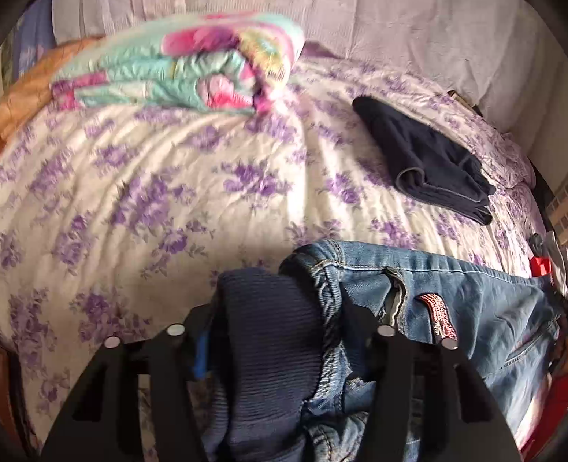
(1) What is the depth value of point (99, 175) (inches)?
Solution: 6.2 inches
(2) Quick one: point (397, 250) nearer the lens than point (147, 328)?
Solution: No
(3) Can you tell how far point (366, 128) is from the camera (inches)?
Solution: 13.1 inches
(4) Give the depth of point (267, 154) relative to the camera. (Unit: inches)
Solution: 8.3 inches
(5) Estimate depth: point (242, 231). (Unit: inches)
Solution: 6.2 inches
